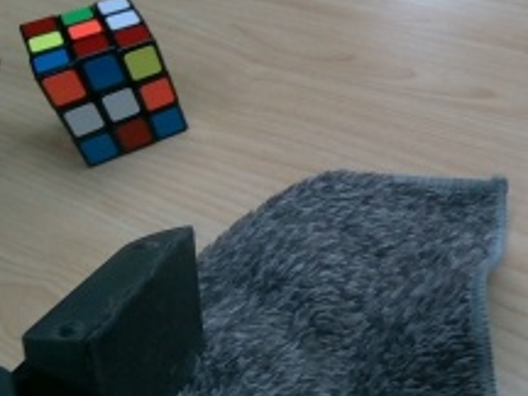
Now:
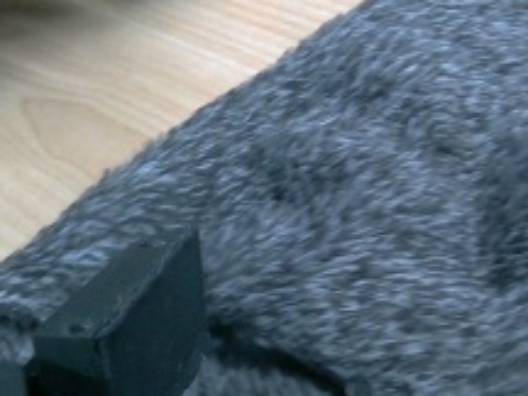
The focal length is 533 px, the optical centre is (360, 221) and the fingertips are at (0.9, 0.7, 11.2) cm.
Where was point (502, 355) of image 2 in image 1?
out of view
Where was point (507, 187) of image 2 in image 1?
[370, 365]
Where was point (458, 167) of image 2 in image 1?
[338, 344]
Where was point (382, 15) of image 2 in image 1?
[283, 213]
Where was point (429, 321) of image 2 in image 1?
out of view
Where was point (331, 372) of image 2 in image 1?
out of view
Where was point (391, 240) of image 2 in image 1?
out of view
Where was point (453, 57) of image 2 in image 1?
[338, 247]
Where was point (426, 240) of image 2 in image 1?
out of view
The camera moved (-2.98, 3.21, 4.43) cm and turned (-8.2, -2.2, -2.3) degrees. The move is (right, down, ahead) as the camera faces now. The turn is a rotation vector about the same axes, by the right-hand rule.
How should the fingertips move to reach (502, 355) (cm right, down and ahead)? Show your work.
Match in image 1: out of view, so can't triangulate
Estimated depth ≈ 11.5 cm
Right of the camera = (x − centre x) × depth ÷ focal length = (502 − 360) × 11.5 ÷ 533 = 3.1 cm
Down from the camera = (y − centre y) × depth ÷ focal length = (355 − 221) × 11.5 ÷ 533 = 2.9 cm
Offset = (right, down, depth) − fingertips = (3.1, 2.9, 11.5) − (0.9, 0.7, 11.2) = (2.2, 2.2, 0.3) cm
Would the fingertips close on that exact spot? no
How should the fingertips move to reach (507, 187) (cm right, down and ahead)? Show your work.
Match in image 1: (370, 365)
Lens distortion: small
Without the rotation = (370, 365) rotated by (8.2, 2.2, 2.3) degrees = (386, 286)
Shift in x = 386 − 507 = -121 px
Pixels from centre = 386 − 360 = 26 px
Depth = (focal length × move right − pixels from centre × move ahead) ÷ shift = (533 × (-2.98) − 26 × 4.43) ÷ (-121) = (-1588.34 − 115.18) ÷ (-121) = -1703.52 ÷ (-121) = 14.1 cm
Right of the camera = (x − centre x) × depth ÷ focal length = (507 − 360) × 14.1 ÷ 533 = 3.9 cm
Down from the camera = (y − centre y) × depth ÷ focal length = (187 − 221) × 14.1 ÷ 533 = -0.9 cm
Offset = (right, down, depth) − fingertips = (3.9, -0.9, 14.1) − (0.9, 0.7, 11.2) = (3.0, -1.6, 2.9) cm
Would the fingertips close on that exact spot? no
